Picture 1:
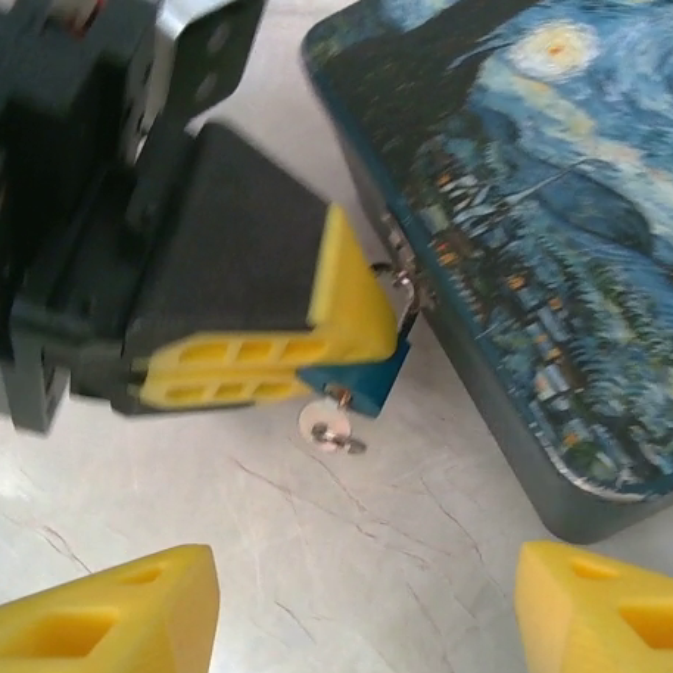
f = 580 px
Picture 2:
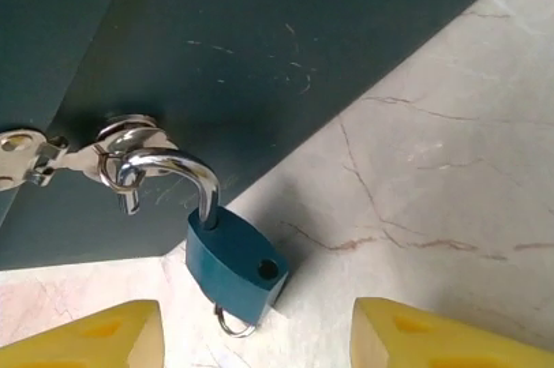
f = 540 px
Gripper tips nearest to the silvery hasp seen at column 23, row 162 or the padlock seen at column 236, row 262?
the padlock
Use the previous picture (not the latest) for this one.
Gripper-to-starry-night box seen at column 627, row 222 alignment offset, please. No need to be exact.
right by 59 mm / up by 43 mm
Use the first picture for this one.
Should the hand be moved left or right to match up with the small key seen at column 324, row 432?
left
